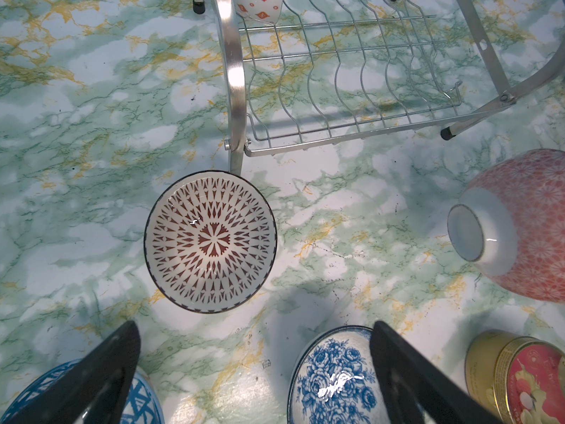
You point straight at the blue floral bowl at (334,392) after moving 85 mm to the right and 183 mm down.
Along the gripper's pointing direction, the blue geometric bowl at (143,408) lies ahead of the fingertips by 32 mm.
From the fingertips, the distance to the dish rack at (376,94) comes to 358 mm.
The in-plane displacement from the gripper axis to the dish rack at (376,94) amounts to 181 mm to the right and 59 mm up.
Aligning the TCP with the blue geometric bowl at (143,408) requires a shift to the left.
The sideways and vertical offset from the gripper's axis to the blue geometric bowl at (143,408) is 81 mm to the left and 127 mm down.
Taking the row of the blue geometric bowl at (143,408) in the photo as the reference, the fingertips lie above it.
